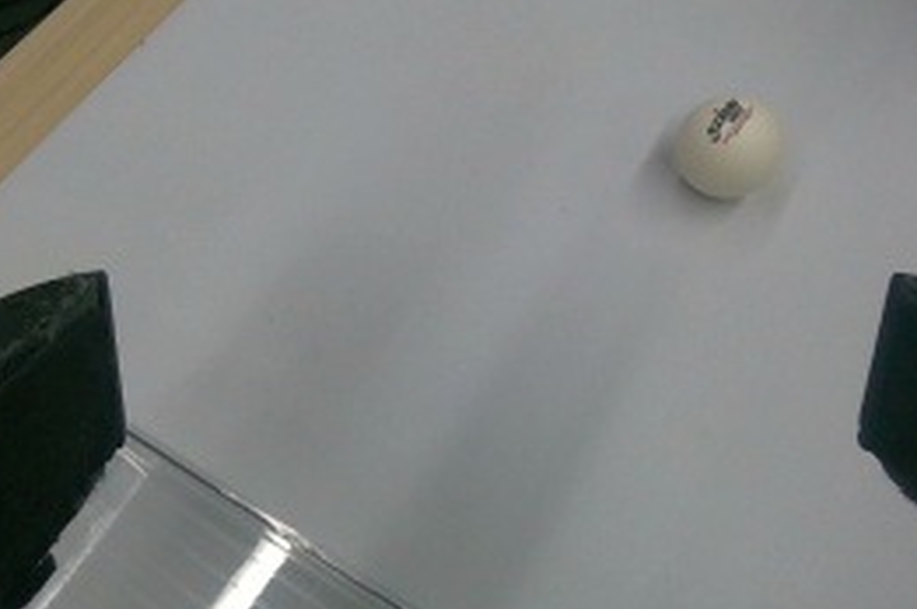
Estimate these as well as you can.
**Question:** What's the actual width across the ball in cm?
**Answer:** 4.1

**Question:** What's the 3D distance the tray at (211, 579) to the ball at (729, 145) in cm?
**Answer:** 24.5

